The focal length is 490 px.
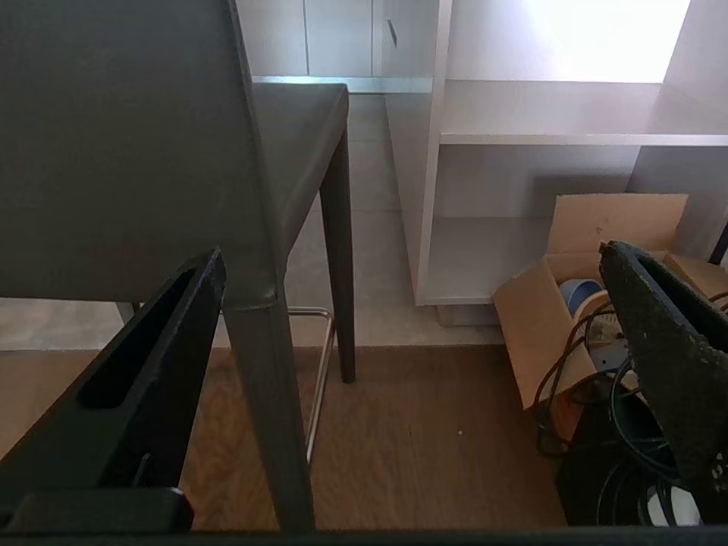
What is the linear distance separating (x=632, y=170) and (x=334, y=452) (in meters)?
0.920

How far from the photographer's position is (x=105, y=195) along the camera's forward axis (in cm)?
26.9

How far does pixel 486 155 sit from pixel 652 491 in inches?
31.48

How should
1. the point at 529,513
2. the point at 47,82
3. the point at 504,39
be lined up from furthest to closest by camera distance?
1. the point at 504,39
2. the point at 529,513
3. the point at 47,82

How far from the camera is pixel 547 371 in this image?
27.77 inches

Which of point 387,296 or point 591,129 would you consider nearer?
point 591,129

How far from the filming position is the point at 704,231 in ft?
2.896

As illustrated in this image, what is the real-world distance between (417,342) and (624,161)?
64.2cm

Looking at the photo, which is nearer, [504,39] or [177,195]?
[177,195]

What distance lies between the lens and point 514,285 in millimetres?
890

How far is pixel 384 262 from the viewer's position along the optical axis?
1256 mm

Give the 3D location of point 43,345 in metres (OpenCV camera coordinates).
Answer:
(-0.672, 0.152, 1.030)

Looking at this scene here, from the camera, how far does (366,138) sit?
1.905m

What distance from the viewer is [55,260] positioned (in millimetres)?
298

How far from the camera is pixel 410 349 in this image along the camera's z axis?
100.6 cm

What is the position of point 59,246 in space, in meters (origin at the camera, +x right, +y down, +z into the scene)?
(-0.181, -0.016, 0.292)

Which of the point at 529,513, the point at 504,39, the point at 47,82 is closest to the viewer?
the point at 47,82

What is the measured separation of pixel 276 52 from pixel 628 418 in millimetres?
2295

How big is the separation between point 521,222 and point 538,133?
44.2 cm

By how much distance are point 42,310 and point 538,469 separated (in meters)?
1.107

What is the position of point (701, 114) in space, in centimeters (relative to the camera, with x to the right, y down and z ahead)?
(60.0, -28.2, 82.9)

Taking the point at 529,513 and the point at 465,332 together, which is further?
the point at 465,332

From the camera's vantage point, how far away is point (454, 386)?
930 millimetres
